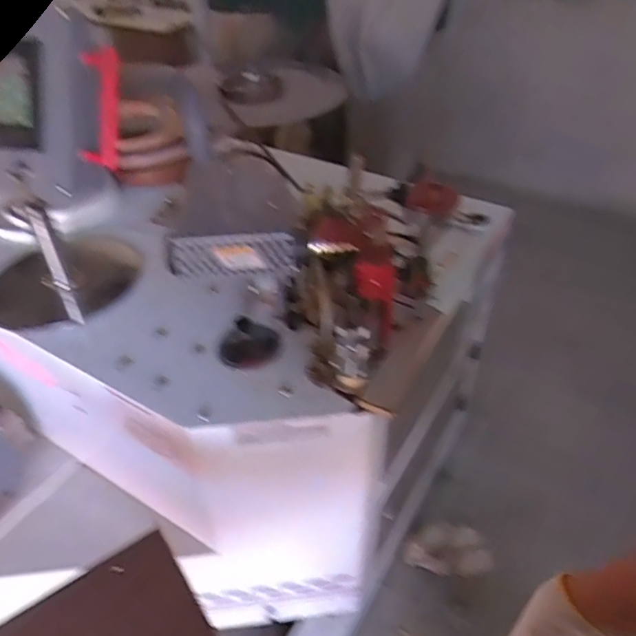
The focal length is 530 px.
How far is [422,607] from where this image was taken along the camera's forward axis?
1423 millimetres

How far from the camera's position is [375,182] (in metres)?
1.78

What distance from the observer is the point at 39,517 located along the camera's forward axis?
1114 mm

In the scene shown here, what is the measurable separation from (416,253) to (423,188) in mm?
137

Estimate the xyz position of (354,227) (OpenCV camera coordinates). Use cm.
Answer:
(6.2, -15.3, 89.9)

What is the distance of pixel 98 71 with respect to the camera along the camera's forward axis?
2.520 ft

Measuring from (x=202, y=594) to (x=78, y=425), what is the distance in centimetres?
44.5

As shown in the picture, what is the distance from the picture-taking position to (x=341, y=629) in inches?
52.00

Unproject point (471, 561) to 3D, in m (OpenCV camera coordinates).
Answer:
(0.440, 0.699, 1.532)

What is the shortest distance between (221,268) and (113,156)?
0.23 metres

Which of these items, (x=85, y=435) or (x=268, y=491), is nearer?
(x=268, y=491)

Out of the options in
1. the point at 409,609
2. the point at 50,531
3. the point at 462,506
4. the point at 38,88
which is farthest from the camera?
the point at 462,506

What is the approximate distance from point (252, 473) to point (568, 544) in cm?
132.7

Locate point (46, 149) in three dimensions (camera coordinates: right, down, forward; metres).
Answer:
(-0.396, -0.245, 0.778)

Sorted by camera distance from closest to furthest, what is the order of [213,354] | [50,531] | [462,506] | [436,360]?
[213,354] → [50,531] → [436,360] → [462,506]

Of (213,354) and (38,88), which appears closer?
(38,88)

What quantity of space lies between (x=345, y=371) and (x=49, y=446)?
867 mm

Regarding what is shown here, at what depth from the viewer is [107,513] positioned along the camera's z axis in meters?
1.15

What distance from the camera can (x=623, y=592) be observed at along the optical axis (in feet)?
1.62

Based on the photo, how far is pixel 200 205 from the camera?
1095 mm

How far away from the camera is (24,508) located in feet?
3.80

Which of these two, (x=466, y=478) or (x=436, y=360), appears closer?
(x=436, y=360)

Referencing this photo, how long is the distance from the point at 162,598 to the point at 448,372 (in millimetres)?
1186
